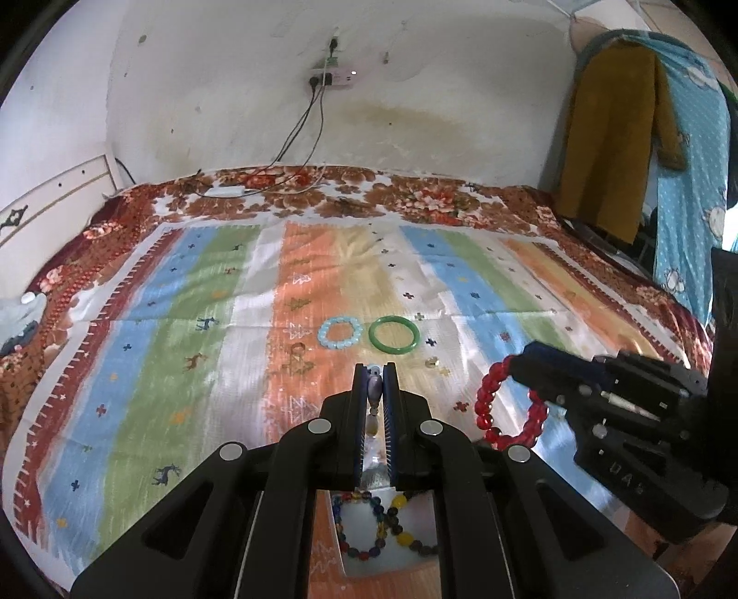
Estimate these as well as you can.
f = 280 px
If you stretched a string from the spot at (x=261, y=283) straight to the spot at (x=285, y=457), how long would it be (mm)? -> Around 456 mm.
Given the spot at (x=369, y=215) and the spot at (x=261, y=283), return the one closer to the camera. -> The spot at (x=261, y=283).
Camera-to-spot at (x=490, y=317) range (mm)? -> Around 476 mm.
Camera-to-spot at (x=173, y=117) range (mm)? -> Around 702 mm.
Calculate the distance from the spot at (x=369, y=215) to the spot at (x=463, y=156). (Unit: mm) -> Around 610 mm.
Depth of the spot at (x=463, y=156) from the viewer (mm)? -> Around 1067 mm.
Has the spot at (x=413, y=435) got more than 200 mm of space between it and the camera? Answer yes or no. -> No.
